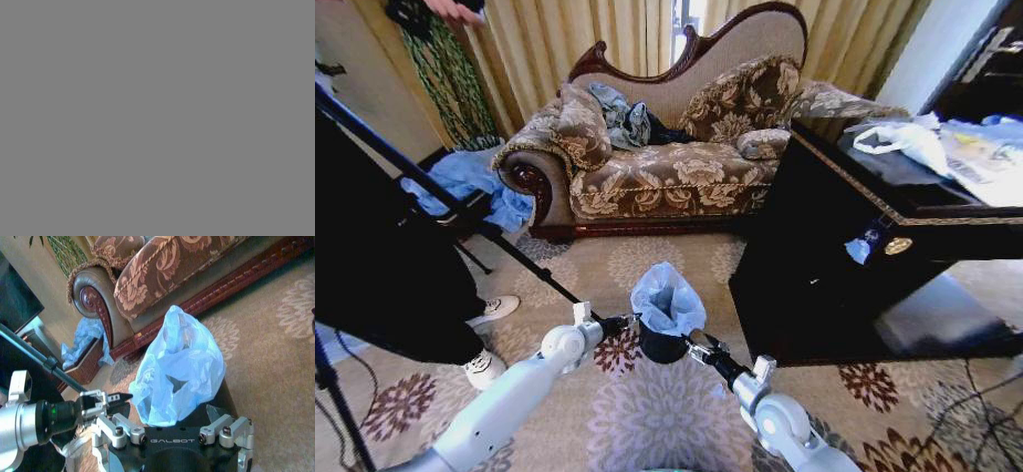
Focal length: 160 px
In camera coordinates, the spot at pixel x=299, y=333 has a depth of 0.590 metres.
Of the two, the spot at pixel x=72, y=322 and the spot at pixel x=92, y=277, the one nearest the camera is the spot at pixel x=92, y=277.
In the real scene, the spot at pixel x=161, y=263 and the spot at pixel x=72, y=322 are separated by 2.194 metres, point to point.
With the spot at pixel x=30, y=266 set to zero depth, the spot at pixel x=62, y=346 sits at -0.594 metres.
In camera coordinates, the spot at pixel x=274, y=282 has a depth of 0.844 metres.
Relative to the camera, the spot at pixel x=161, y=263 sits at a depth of 0.813 metres.
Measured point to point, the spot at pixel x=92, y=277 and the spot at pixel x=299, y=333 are 1.078 metres apart.
